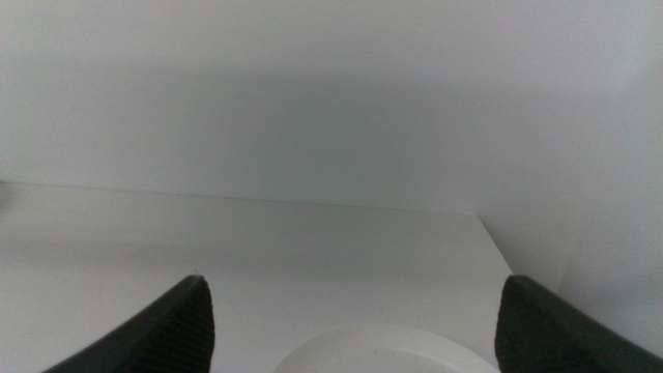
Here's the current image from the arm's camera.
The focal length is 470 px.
point (435,114) distance from lens: 0.626 m
nearer the camera, the white bowl at (374,350) or point (559,282): the white bowl at (374,350)
